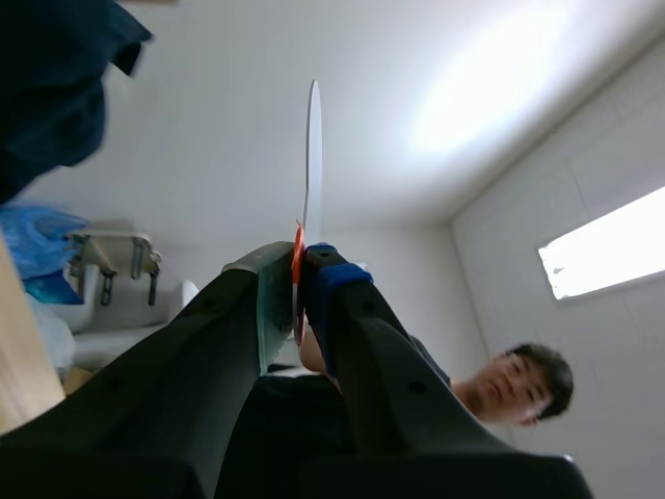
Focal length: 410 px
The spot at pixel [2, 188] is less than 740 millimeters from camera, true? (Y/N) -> Y
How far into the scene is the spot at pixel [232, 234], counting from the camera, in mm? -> About 2411 millimeters.
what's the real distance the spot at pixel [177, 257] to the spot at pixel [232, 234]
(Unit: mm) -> Looks like 423 millimeters.
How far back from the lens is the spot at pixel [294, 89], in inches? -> Depth: 52.7 inches.
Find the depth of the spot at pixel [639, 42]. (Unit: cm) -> 136.5 centimeters.
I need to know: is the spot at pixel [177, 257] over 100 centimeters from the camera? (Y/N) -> Y
